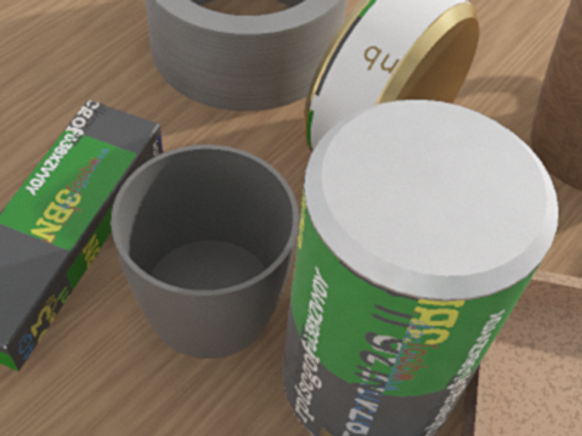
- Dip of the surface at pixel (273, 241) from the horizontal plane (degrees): 83
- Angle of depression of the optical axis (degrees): 53
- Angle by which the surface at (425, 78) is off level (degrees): 90
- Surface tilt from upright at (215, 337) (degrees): 7
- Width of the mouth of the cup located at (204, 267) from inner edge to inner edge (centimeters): 6.2
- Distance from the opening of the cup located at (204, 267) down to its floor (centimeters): 5.2
